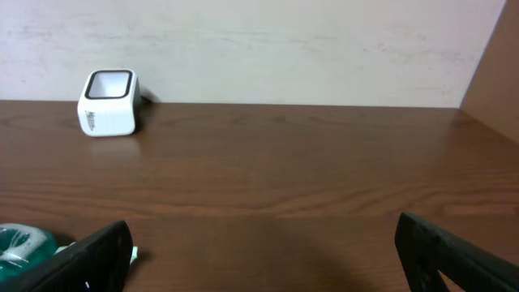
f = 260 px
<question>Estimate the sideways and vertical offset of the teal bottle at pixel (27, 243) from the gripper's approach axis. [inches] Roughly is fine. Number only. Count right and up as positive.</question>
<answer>-8, -4</answer>
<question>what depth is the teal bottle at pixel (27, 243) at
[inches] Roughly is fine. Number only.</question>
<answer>9</answer>
